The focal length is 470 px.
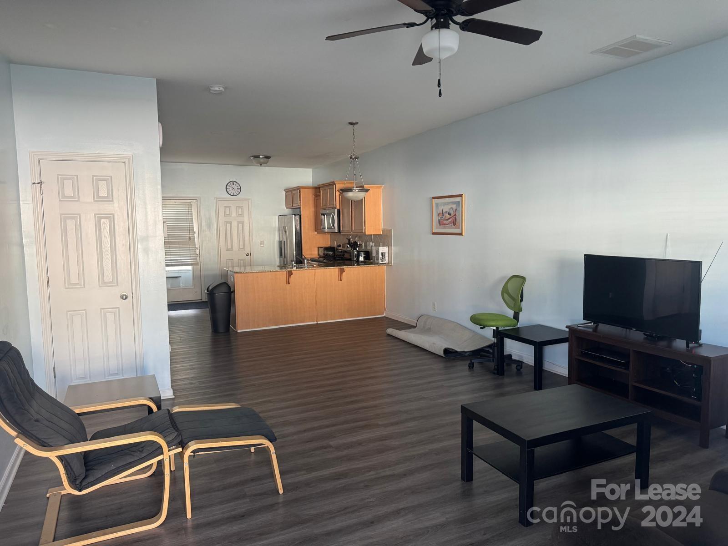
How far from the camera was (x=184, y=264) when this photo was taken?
10.1 meters

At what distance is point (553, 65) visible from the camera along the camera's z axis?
405 centimetres

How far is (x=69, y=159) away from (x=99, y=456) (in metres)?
2.71

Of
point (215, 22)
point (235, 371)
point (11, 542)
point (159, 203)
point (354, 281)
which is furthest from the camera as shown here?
point (354, 281)

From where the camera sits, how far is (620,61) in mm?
3969

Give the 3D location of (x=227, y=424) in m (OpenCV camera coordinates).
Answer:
(-0.81, 0.91, 2.83)

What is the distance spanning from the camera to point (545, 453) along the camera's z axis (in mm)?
2844

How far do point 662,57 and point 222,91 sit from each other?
12.8 feet

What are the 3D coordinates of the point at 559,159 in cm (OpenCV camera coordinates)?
(202, -118, 489)

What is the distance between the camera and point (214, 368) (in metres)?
5.36

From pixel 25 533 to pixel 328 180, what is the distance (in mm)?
8456

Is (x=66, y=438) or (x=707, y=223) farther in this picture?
(x=707, y=223)

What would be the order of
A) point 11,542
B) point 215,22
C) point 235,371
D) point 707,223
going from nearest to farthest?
point 11,542, point 215,22, point 707,223, point 235,371

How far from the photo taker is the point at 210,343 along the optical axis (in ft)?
21.6

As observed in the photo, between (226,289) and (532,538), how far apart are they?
5832 mm

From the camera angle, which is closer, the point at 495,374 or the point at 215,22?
the point at 215,22

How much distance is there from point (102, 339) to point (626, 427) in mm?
4481

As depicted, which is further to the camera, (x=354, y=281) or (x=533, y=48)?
(x=354, y=281)

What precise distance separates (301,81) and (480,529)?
151 inches

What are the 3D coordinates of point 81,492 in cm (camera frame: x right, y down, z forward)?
(-142, 110, 237)

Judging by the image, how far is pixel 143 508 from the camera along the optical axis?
2.68m

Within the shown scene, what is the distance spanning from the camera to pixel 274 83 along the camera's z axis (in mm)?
4449

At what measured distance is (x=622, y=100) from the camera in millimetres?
4227
